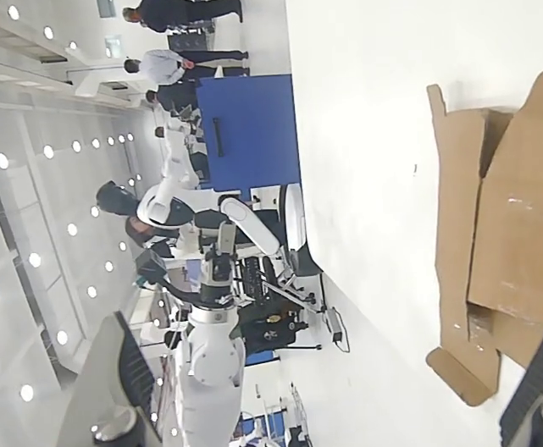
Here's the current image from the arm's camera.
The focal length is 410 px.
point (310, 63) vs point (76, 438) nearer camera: Point (76, 438)
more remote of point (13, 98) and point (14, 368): Point (13, 98)
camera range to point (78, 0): 6.61 m
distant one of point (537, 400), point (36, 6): Point (36, 6)
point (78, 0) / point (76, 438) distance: 7.81 m
